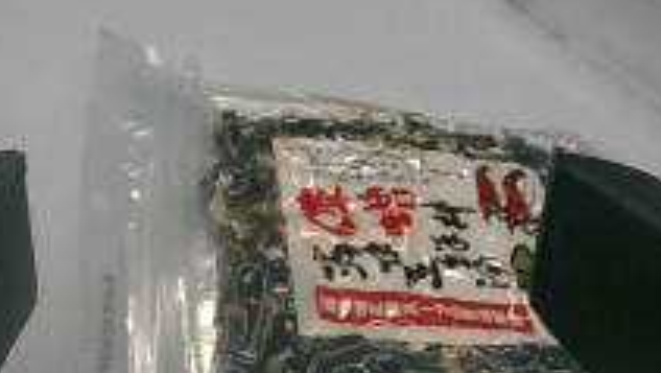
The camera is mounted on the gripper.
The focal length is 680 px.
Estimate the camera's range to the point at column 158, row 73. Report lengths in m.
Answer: Around 0.30 m
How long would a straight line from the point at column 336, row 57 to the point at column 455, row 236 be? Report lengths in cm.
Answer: Around 14 cm
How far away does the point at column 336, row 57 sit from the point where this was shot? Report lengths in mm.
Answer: Around 368 mm
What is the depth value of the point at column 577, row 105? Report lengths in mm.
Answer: Around 412 mm
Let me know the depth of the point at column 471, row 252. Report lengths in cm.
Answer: Around 26 cm
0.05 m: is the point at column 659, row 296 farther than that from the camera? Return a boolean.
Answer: True
